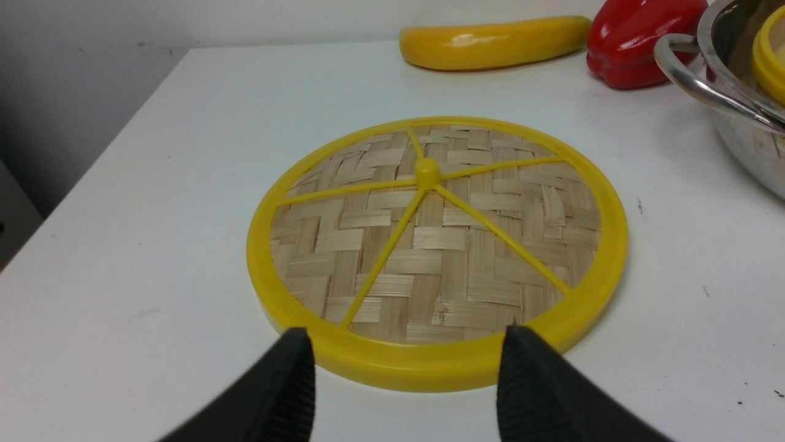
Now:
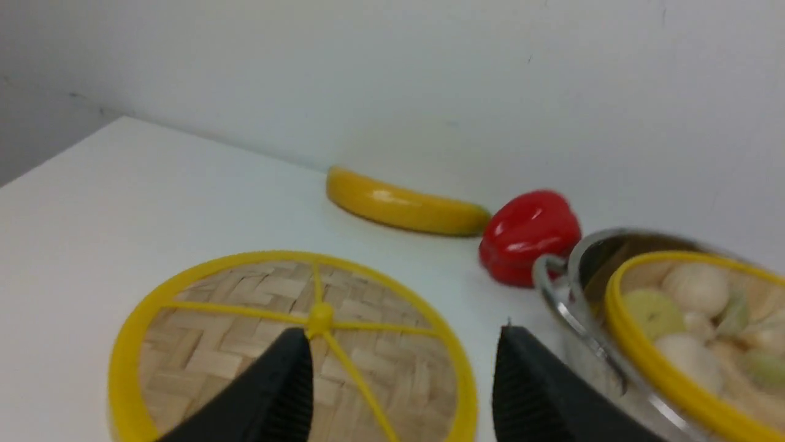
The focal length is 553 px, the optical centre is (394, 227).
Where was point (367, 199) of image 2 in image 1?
[446, 50]
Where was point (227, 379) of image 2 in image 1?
[356, 251]
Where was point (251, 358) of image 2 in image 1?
[371, 228]
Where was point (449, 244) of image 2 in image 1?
[551, 68]
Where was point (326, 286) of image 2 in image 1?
[426, 145]
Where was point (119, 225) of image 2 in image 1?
[219, 149]
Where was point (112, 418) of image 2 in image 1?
[264, 311]
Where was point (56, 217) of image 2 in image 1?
[163, 157]
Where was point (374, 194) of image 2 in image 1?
[453, 41]
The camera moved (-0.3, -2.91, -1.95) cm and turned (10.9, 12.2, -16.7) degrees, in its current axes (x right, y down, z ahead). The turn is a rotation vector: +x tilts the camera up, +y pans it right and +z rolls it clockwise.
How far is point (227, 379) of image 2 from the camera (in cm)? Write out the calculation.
Same point in image 1: (356, 251)
Lens distortion: small
With the camera's turn undone = (356, 251) rotated by (-10.9, -12.2, 16.7) degrees = (211, 330)
Shift in y = 330 - 379 = -49 px
Pixels from centre = 330 - 227 = 103 px
Depth = (focal length · move down - pixels from centre · move ahead) / shift = (553 · (-2.91) - 103 · (-1.95)) / (-49) = (-1609.23 - (-200.85)) / (-49) = -1408.38 / (-49) = 28.7 cm
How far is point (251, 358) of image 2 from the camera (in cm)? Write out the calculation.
Same point in image 1: (371, 228)
Lens distortion: small
With the camera's turn undone = (371, 228) rotated by (-10.9, -12.2, 16.7) degrees = (235, 310)
Shift in y = 310 - 358 = -48 px
Pixels from centre = 310 - 227 = 83 px
Depth = (focal length · move down - pixels from centre · move ahead) / shift = (553 · (-2.91) - 83 · (-1.95)) / (-48) = (-1609.23 - (-161.85)) / (-48) = -1447.38 / (-48) = 30.2 cm
